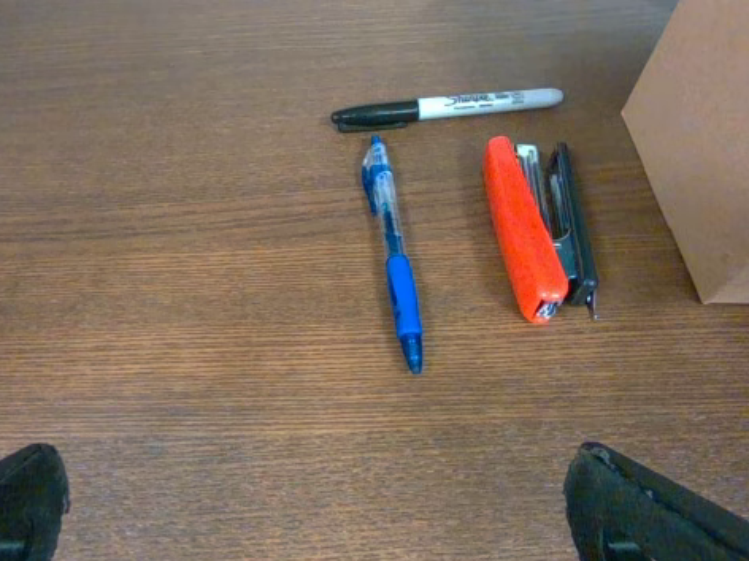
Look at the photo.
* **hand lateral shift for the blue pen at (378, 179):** Right 1.2 in.
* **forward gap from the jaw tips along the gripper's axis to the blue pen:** 7.8 in.
